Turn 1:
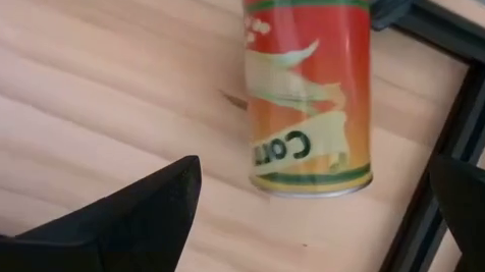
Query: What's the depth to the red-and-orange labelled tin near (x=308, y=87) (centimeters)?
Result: about 14.4 centimetres
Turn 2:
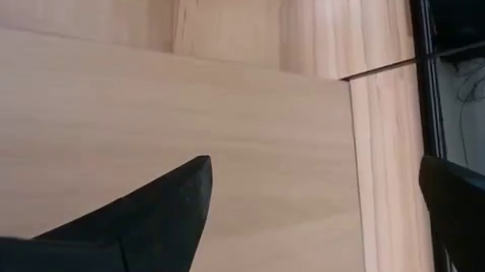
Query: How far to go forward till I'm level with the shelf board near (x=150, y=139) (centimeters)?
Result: about 9.2 centimetres
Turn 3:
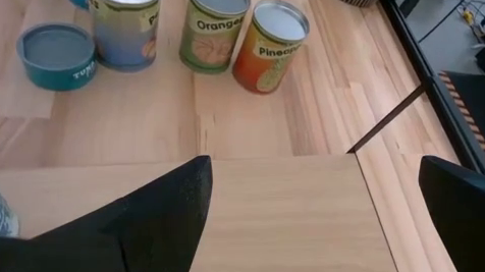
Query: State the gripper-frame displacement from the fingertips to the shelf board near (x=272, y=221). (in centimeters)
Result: left: 2.6 centimetres, down: 14.0 centimetres, forward: 14.7 centimetres
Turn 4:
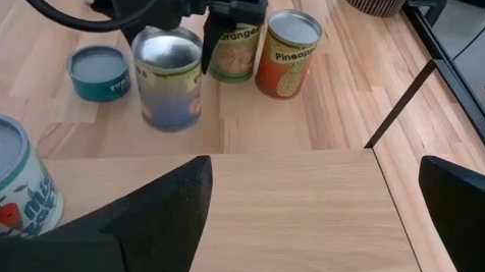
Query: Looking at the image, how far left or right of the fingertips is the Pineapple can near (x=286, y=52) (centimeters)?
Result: left: 1.5 centimetres
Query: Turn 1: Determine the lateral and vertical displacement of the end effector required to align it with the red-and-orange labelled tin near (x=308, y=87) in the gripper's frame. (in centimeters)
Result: left: 0.3 centimetres, up: 1.5 centimetres
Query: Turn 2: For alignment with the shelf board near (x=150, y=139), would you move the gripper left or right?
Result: left
